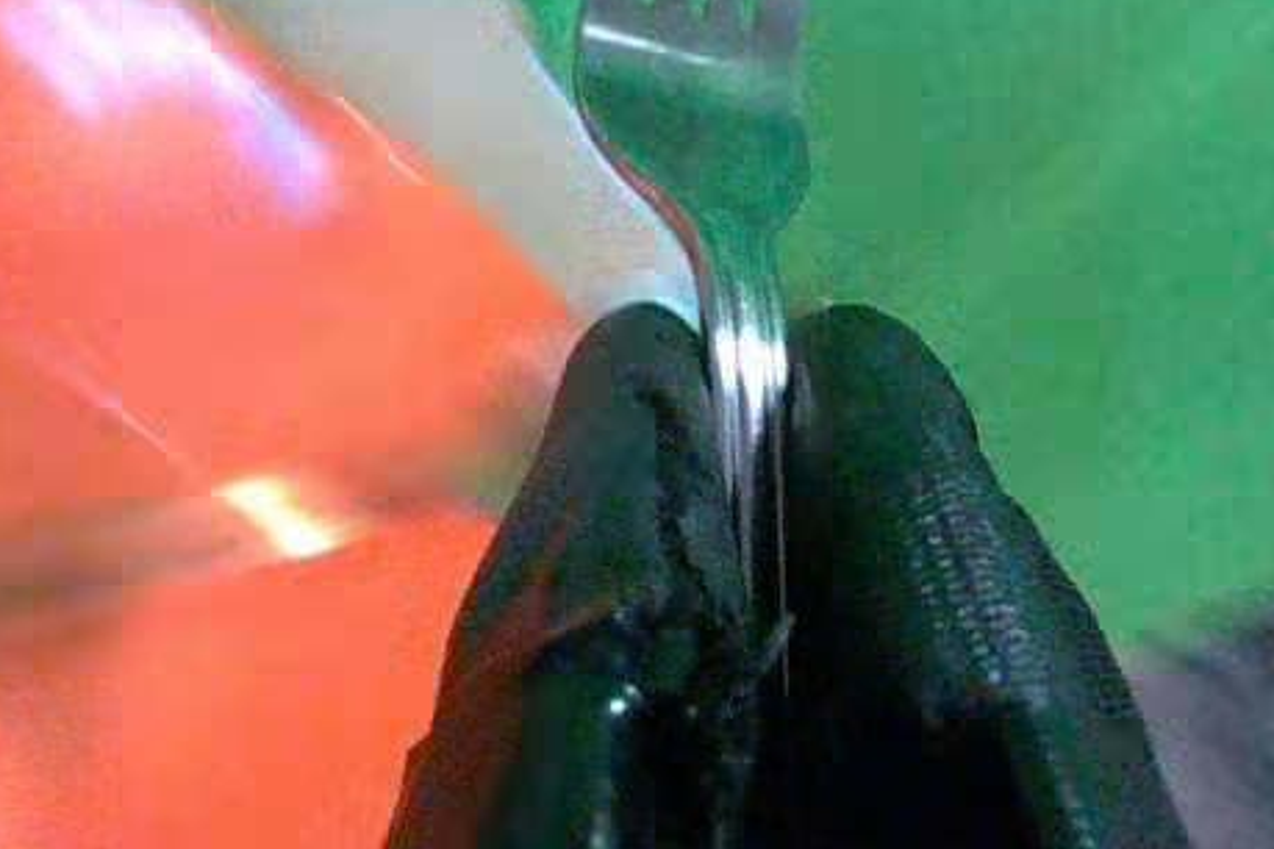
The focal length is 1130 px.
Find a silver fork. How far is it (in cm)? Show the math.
Position in the image: (689, 95)
Edge pixels: (591, 123), (804, 138)
Apparent size = √((804 − 591)² + (138 − 123)²) = 214 px
True size ≈ 2.2 cm
Distance = focal length × true size / apparent size = 1130 × 2.2 / 214 = 11.6 cm
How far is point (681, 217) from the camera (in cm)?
10.1
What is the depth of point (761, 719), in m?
0.07
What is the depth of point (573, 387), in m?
0.08
